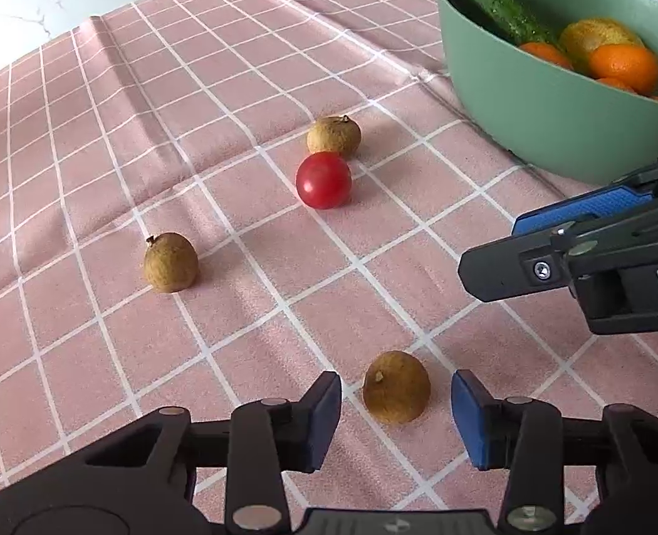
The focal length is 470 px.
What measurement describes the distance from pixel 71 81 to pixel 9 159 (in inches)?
3.78

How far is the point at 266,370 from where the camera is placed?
0.180 metres

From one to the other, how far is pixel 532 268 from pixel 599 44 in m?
0.210

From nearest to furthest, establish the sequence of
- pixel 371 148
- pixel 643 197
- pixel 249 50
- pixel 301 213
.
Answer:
pixel 643 197
pixel 301 213
pixel 371 148
pixel 249 50

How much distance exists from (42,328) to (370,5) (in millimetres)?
358

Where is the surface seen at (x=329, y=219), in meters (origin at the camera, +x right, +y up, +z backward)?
(0.000, 0.023, -0.223)

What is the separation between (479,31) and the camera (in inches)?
7.10

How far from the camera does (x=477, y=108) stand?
0.751 ft

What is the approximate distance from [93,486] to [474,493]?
131mm

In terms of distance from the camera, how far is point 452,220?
0.219 m

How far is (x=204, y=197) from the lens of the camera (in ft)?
0.772

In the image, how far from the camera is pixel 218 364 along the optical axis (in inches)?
7.19

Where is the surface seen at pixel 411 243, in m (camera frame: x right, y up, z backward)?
(0.038, 0.011, -0.212)

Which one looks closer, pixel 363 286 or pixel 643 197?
pixel 643 197

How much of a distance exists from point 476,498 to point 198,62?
13.13 inches

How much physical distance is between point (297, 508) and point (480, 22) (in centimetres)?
25.7

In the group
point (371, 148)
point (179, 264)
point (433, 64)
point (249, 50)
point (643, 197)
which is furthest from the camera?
point (249, 50)

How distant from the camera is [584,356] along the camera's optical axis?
17.3 centimetres

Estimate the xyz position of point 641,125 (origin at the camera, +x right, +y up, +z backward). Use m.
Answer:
(0.132, 0.062, -0.162)

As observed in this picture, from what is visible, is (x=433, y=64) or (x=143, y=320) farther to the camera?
(x=433, y=64)

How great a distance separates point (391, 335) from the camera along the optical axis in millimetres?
186

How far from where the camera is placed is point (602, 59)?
0.692 feet

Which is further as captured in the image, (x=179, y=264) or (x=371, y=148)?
(x=371, y=148)
